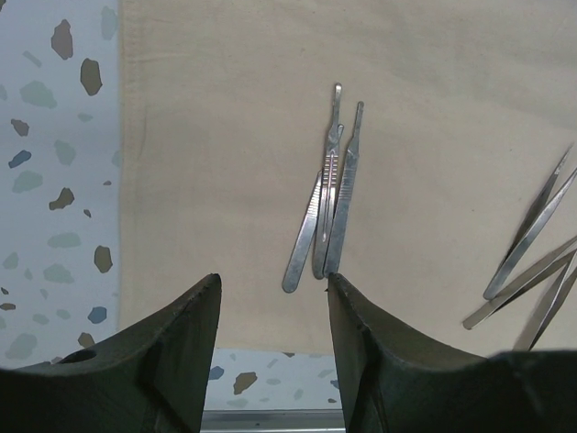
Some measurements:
Prompt: pixel (x=285, y=90) vs pixel (x=419, y=321), which is further away
Response: pixel (x=419, y=321)

Prompt: pixel (x=28, y=220) vs pixel (x=549, y=276), which is further away
Response: pixel (x=549, y=276)

Prompt: If I'm looking through this camera, how far away is pixel (x=386, y=232)? Roughly is fine.
Response: 26 cm

Prompt: How far off is pixel (x=523, y=87) from whoever took this picture? Roughly is fine.
Response: 23 cm

Prompt: Under 40 cm from the camera, pixel (x=566, y=201)?
Response: yes

